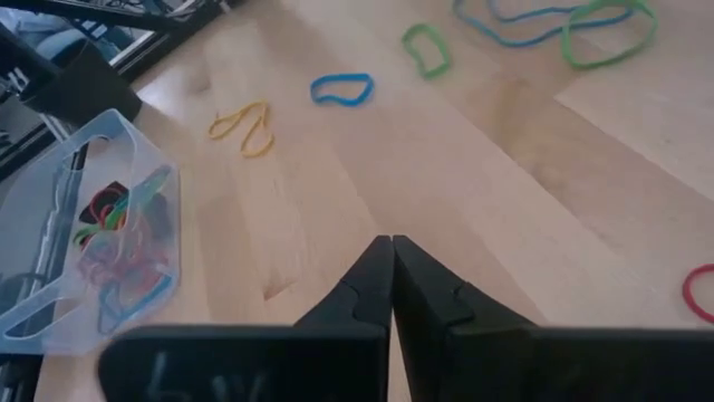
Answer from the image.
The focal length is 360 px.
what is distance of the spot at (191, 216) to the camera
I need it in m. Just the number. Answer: 0.342
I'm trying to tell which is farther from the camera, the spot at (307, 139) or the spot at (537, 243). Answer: spot at (307, 139)
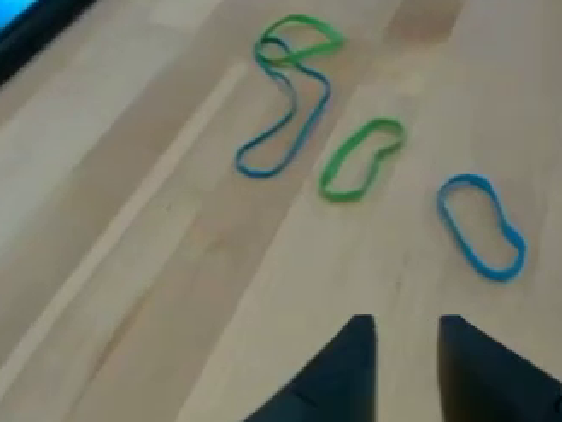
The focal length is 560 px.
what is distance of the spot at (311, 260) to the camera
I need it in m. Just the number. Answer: 0.298
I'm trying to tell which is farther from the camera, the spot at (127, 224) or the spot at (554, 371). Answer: spot at (127, 224)
